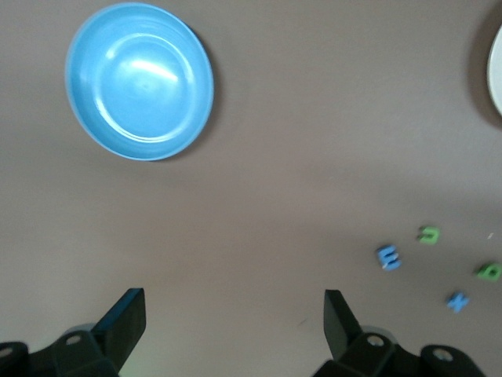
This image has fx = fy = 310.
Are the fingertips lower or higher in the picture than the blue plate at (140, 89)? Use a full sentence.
In the picture, the fingertips appear lower than the blue plate at (140, 89).

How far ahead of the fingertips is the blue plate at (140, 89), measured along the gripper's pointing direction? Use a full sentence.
The forward distance from the fingertips along the tool axis to the blue plate at (140, 89) is 27.5 cm.

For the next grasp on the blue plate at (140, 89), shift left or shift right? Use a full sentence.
To bring the tool in line with the blue plate at (140, 89), nudge it left.

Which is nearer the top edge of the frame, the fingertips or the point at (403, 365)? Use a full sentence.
The fingertips are nearer the top of the frame than the point at (403, 365).

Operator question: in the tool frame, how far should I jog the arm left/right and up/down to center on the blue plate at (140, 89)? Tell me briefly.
Go 14.9 cm left and 18.1 cm up.

